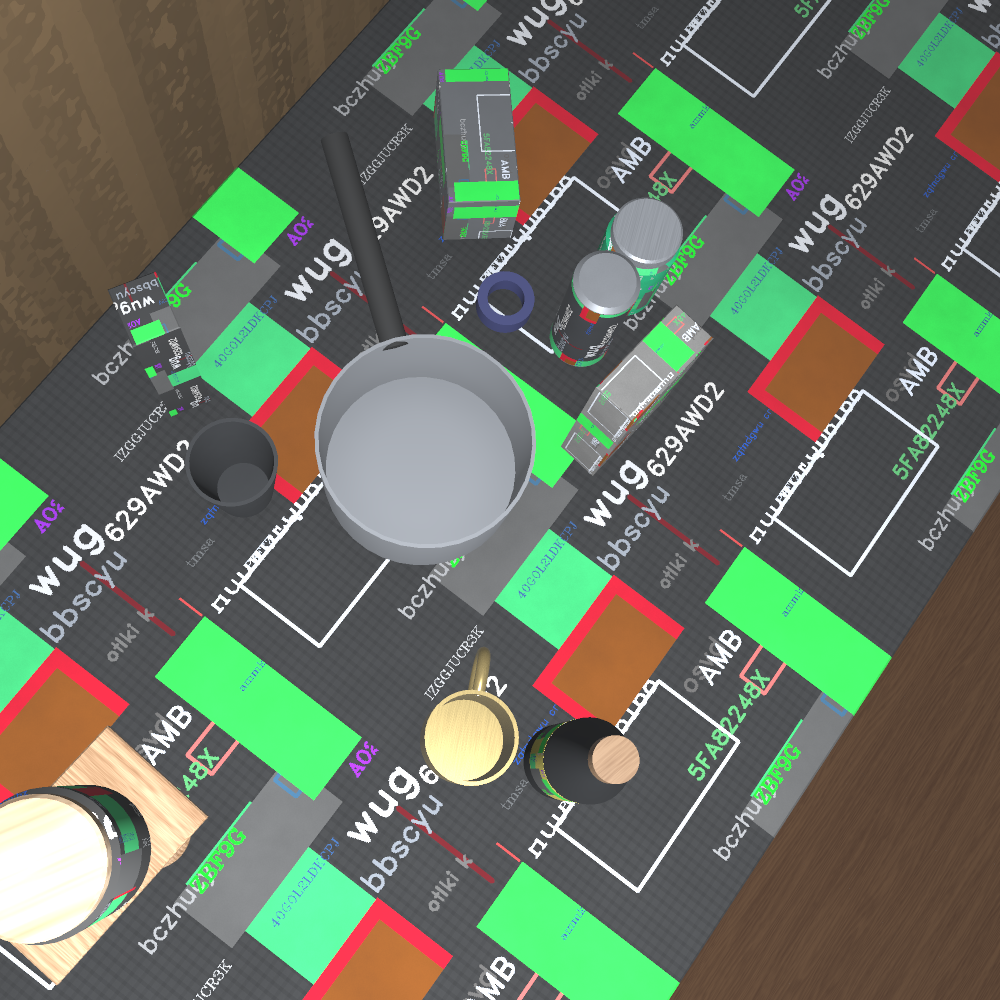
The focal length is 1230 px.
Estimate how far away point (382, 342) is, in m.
0.955
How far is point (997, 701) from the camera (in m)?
2.009
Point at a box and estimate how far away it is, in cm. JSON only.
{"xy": [635, 389], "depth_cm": 89.0}
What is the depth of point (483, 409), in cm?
104.8
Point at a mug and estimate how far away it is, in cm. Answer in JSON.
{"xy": [470, 732], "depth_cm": 98.9}
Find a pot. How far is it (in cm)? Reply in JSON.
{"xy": [416, 420], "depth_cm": 103.9}
